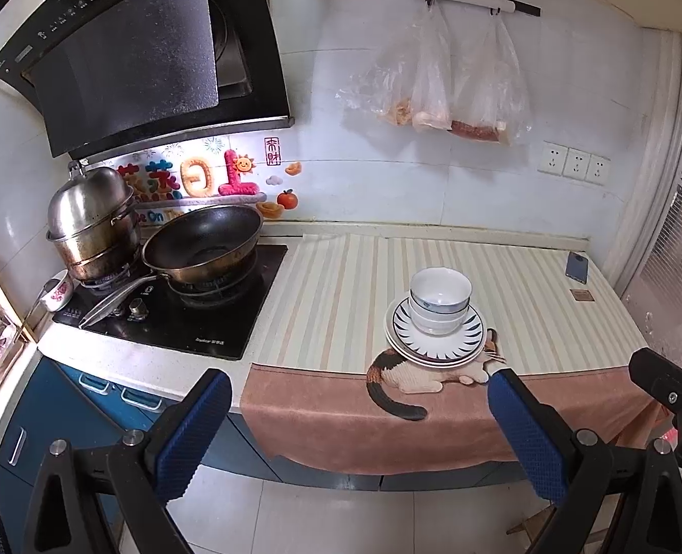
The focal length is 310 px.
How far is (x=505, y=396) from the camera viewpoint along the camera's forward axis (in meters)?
0.091

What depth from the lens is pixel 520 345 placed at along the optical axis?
1.769 feet

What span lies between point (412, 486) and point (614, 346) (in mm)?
739

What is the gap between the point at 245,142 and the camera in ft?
2.407

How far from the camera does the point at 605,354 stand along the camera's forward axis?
482 millimetres

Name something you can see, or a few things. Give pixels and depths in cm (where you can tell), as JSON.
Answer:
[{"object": "counter", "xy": [346, 289], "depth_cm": 69.5}, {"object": "wok", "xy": [203, 243], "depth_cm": 73.7}, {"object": "pot", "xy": [91, 223]}, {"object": "stove", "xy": [213, 325], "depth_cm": 61.3}]

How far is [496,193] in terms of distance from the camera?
2.430 ft

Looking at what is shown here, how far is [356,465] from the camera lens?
1.766 feet

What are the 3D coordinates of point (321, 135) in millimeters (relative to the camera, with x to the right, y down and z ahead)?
(-52, -346, 708)

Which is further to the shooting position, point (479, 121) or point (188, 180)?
point (188, 180)

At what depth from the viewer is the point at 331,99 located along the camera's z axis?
64.5 cm

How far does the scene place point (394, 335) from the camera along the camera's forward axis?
0.531 m

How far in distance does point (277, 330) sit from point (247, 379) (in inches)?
4.93

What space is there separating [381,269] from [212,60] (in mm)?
589

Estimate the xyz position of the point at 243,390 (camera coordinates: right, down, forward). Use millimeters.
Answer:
(-170, 196, 495)

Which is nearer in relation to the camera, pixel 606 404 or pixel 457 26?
pixel 606 404

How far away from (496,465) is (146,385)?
0.884 metres

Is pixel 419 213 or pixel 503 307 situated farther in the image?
pixel 419 213
